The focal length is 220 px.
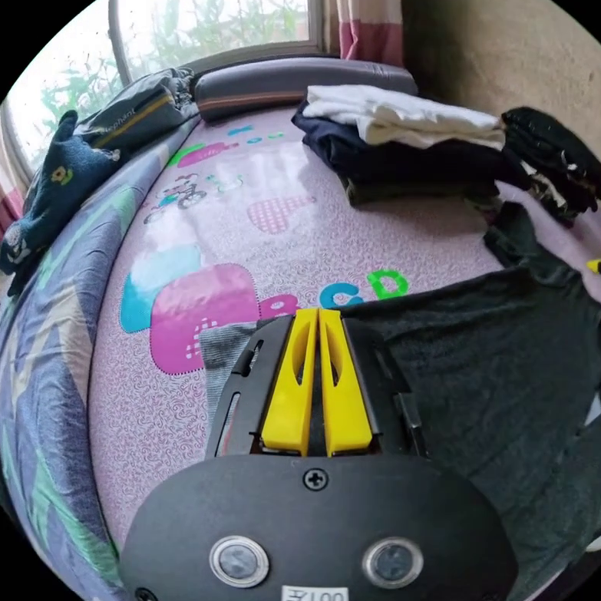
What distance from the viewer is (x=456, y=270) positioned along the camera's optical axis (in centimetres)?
20.7

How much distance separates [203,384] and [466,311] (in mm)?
266

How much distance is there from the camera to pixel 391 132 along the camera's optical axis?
18.9 cm

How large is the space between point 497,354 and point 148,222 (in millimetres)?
523

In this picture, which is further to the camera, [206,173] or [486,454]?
[206,173]

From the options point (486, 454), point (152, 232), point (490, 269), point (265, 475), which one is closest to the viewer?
point (265, 475)

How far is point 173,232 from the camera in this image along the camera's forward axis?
11.29 inches

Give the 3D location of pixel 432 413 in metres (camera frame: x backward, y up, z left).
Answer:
(-0.139, -0.092, -0.106)

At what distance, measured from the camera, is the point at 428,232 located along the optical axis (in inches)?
9.44

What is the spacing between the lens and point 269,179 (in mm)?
327

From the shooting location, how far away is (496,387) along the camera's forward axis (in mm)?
137

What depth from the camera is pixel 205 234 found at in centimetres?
27.3

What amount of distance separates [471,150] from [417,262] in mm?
203

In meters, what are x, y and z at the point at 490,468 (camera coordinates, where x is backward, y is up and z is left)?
(-0.097, -0.139, -0.155)

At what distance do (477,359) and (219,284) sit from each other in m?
0.273

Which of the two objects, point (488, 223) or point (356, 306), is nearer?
point (356, 306)

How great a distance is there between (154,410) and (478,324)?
333mm

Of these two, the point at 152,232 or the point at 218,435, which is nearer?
the point at 218,435

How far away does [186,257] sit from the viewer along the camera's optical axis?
25.5 cm

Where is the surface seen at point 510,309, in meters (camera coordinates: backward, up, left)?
(-0.167, -0.006, -0.231)

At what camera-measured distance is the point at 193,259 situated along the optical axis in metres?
0.252

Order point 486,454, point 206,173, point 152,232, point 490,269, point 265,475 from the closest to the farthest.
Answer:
point 265,475 → point 486,454 → point 490,269 → point 152,232 → point 206,173
